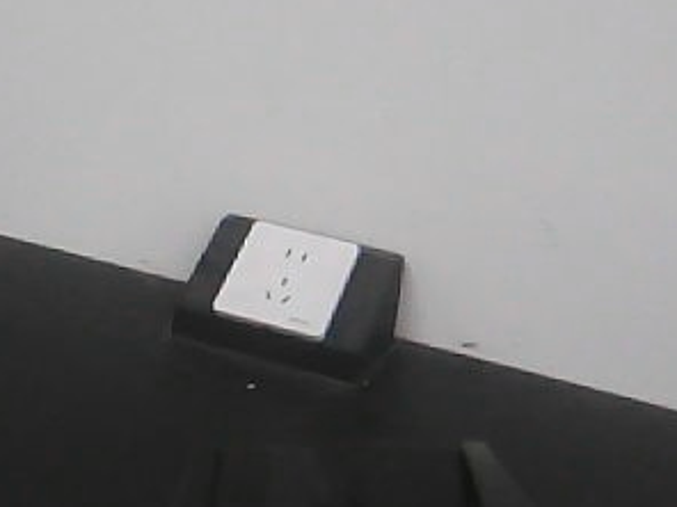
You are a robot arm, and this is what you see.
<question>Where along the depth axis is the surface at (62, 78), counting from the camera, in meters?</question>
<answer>0.873 m</answer>
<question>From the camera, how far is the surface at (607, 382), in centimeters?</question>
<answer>80.9 cm</answer>
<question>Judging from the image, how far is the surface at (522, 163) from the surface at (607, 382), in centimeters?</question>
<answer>17.1 cm</answer>
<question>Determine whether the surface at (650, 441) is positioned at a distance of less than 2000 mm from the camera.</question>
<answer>yes</answer>
